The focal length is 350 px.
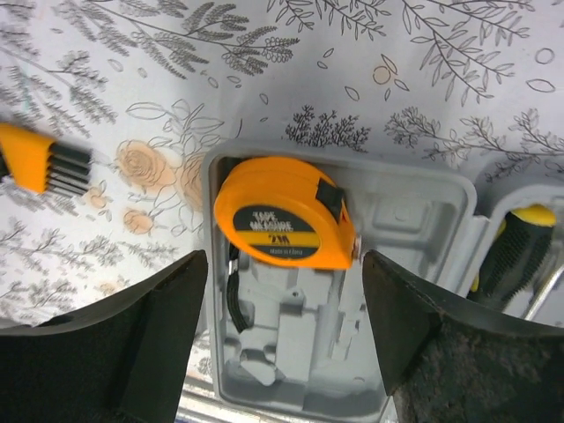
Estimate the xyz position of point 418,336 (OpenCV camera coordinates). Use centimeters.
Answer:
(3.4, 3.0, 8.7)

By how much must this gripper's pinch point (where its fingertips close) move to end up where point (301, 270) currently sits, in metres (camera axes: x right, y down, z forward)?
(0.010, 0.011, 0.036)

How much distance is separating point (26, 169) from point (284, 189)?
155 mm

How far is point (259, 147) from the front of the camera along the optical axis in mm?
147

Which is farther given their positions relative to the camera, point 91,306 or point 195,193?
point 195,193

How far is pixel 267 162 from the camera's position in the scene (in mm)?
144

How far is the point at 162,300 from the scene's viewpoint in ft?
0.318

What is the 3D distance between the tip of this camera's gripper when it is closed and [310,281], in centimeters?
4.6

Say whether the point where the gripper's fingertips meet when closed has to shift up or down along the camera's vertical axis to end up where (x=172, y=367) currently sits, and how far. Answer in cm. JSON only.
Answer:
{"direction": "down", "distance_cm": 2.8}

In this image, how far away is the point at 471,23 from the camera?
0.132m

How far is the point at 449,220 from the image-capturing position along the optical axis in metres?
0.158

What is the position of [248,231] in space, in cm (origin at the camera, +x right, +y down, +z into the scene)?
(-1.7, 0.7, 16.0)

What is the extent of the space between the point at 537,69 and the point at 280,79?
104 millimetres

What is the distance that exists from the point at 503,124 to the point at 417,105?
38mm

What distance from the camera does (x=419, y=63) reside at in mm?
142

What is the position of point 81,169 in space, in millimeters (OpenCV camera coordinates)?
(-112, -25, 188)

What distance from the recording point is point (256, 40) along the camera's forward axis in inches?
5.79

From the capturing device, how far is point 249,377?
0.838 feet

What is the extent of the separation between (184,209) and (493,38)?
0.547 feet

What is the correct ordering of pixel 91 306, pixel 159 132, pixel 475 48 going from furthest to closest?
pixel 159 132 → pixel 475 48 → pixel 91 306

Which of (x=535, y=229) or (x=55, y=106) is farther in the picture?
(x=55, y=106)

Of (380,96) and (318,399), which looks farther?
(318,399)

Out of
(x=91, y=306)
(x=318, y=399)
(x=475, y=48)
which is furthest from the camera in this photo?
(x=318, y=399)

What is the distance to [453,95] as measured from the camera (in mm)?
146

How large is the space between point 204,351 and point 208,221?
14.0 centimetres

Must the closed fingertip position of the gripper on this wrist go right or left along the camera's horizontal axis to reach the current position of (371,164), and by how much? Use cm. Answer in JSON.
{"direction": "right", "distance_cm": 3.6}

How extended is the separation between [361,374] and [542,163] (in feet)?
0.563
